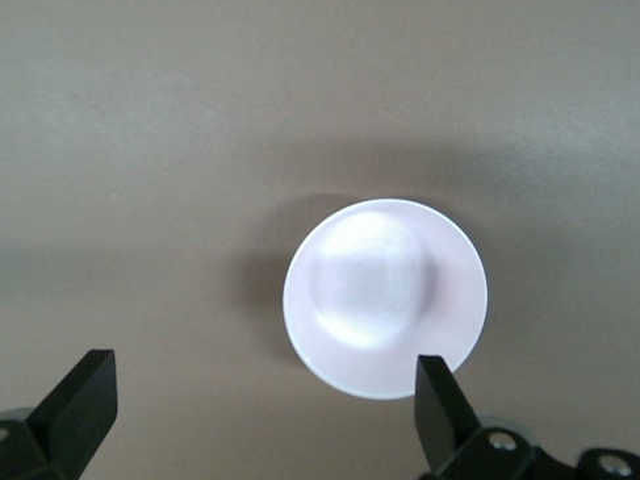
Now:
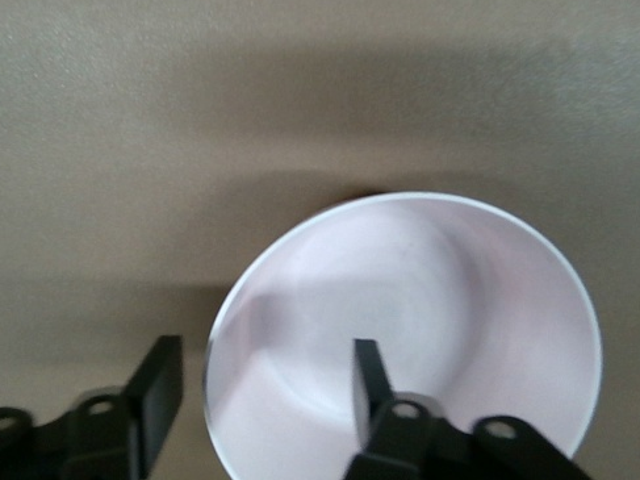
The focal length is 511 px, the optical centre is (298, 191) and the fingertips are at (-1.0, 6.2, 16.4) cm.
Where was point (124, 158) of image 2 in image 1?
[236, 184]
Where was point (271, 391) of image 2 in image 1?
[312, 317]
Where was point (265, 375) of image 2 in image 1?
[310, 308]
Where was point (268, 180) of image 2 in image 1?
[312, 198]
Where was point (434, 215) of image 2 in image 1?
[404, 218]
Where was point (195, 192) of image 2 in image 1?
[272, 203]
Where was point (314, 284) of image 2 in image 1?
[338, 258]
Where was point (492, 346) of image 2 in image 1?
[439, 296]
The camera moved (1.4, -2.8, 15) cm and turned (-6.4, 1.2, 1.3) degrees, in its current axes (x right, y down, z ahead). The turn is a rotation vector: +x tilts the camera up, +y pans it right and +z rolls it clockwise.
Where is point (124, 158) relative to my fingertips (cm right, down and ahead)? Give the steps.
In image 1: (236, 184)
Lens distortion: small
Without the rotation = (236, 184) rotated by (6.4, -1.2, -1.3) degrees = (224, 128)
Shift in x = 224 - 124 = 100 px
Pixels from centre = 224 - 298 = -74 px
Depth = (focal length * move right - pixels from centre * move ahead) / shift = (511 * 1.4 - (-74) * 15) / 100 = (715.4 - (-1110)) / 100 = 1825.4 / 100 = 18.3 cm
Right of the camera = (x - centre x) * depth / focal length = (124 - 298) * 18.3 / 511 = -6.2 cm
Down from the camera = (y - centre y) * depth / focal length = (158 - 191) * 18.3 / 511 = -1.2 cm
Offset = (right, down, depth) - fingertips = (-6.2, -1.2, 18.3) - (-1.0, 6.2, 16.4) = (-5.2, -7.4, 1.9) cm
If I closed now, would that point be between the fingertips? no
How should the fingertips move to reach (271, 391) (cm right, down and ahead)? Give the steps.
In image 1: (312, 317)
Lens distortion: small
Without the rotation = (312, 317) rotated by (6.4, -1.2, -1.3) degrees = (303, 258)
Shift in y = 258 - 391 = -133 px
Pixels from centre = 258 - 191 = 67 px
Depth = (focal length * move down - pixels from centre * move ahead) / shift = (511 * (-2.8) - 67 * 15) / (-133) = (-1430.8 - 1005) / (-133) = -2435.8 / (-133) = 18.3 cm
Right of the camera = (x - centre x) * depth / focal length = (271 - 298) * 18.3 / 511 = -1.0 cm
Down from the camera = (y - centre y) * depth / focal length = (391 - 191) * 18.3 / 511 = 7.2 cm
Offset = (right, down, depth) - fingertips = (-1.0, 7.2, 18.3) - (-1.0, 6.2, 16.4) = (0.0, 1.0, 1.9) cm
If I closed now, would that point be between the fingertips? no
